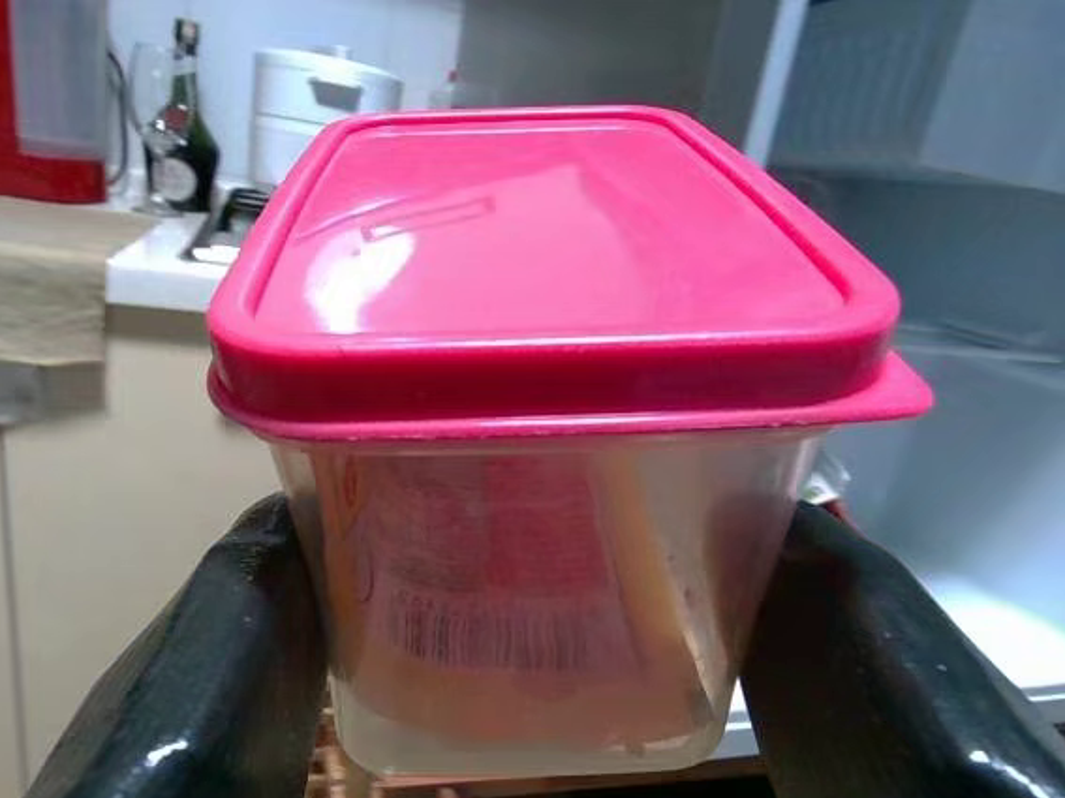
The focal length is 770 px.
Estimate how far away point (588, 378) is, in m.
0.061
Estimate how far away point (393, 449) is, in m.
0.064
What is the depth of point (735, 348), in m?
0.061
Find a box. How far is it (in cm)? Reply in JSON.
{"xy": [553, 430], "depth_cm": 6.2}
